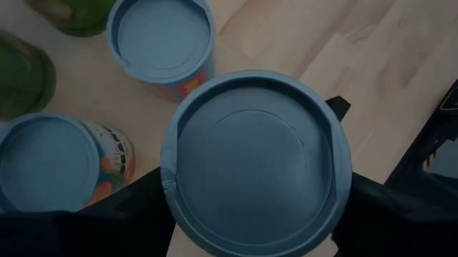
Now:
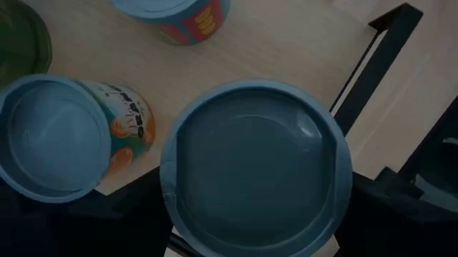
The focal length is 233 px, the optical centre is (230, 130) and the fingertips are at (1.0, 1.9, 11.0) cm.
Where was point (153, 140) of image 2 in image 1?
[131, 177]
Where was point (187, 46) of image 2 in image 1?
[176, 103]
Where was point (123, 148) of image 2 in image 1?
[105, 182]
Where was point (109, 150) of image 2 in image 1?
[96, 180]
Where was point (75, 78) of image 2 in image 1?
[76, 117]
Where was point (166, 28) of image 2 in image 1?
[162, 90]
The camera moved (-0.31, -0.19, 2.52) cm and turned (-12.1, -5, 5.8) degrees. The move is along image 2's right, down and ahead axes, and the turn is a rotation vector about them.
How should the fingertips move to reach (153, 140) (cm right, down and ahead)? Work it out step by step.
Match in image 1: (131, 177)
Lens distortion: small
Without the rotation = (131, 177) rotated by (12.1, 5, -5.8) degrees = (159, 135)
Shift in x = 159 - 153 = 6 px, too small to triangulate
Estimated depth ≈ 17.0 cm
Right of the camera = (x - centre x) * depth / focal length = (153 - 230) * 17.0 / 233 = -5.6 cm
Down from the camera = (y - centre y) * depth / focal length = (140 - 130) * 17.0 / 233 = 0.7 cm
From the fingertips = (right, down, depth) - fingertips = (-5.6, 0.7, 17.0) - (1.0, 1.9, 11.0) = (-6.6, -1.2, 6.0) cm
Is that point where the fingertips would close? no
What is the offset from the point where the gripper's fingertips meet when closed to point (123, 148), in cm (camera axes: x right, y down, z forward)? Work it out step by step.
Match in image 1: (105, 182)
Lens distortion: small
Without the rotation = (105, 182) rotated by (12.1, 5, -5.8) degrees = (136, 141)
Shift in x = 136 - 123 = 13 px
Pixels from centre = 136 - 230 = -94 px
Depth = (focal length * move right - pixels from centre * move ahead) / shift = (233 * (-0.31) - (-94) * 2.52) / 13 = (-72.23 - (-236.88)) / 13 = 164.65 / 13 = 12.7 cm
Right of the camera = (x - centre x) * depth / focal length = (123 - 230) * 12.7 / 233 = -5.8 cm
Down from the camera = (y - centre y) * depth / focal length = (148 - 130) * 12.7 / 233 = 1.0 cm
From the fingertips = (right, down, depth) - fingertips = (-5.8, 1.0, 12.7) - (1.0, 1.9, 11.0) = (-6.8, -0.9, 1.7) cm
Is that point where the fingertips would close? no
